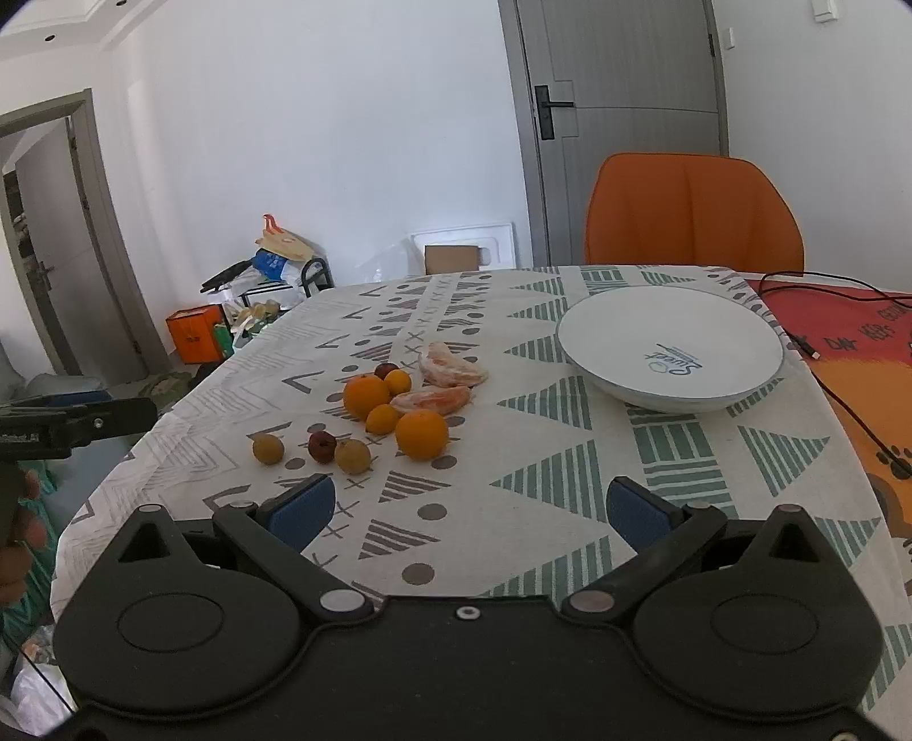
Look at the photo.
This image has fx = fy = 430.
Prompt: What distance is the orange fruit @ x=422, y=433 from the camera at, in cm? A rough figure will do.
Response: I'd estimate 30 centimetres.

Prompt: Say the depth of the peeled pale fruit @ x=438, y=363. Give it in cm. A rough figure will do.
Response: Approximately 39 centimetres.

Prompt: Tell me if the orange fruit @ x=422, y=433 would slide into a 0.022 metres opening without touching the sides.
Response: no

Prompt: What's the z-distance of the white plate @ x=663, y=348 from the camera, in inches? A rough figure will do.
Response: I'd say 15 inches.

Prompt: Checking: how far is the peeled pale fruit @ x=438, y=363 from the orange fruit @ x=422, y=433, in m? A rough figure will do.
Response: I'd say 0.10 metres.

